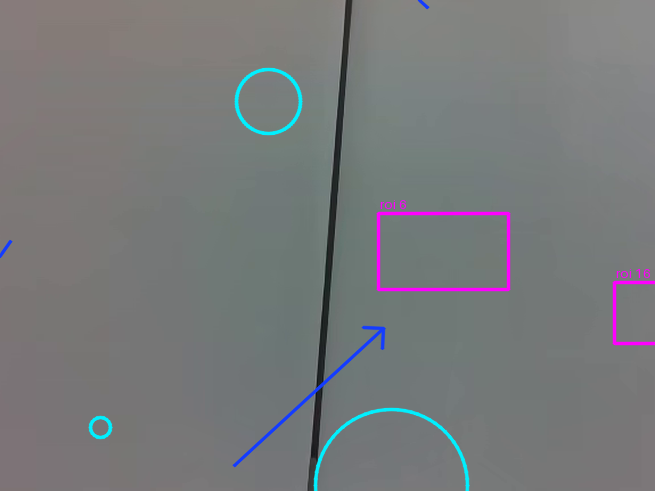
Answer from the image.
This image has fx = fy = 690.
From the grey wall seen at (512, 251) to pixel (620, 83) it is 11.8 cm.
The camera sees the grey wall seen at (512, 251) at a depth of 41.5 cm.
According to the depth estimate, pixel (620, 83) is 41.8 cm from the camera.
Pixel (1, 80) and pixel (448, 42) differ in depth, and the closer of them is pixel (1, 80).
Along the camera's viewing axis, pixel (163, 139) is 42.1 cm out.
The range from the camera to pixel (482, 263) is 41.5 cm.
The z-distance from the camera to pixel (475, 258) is 41.8 cm.
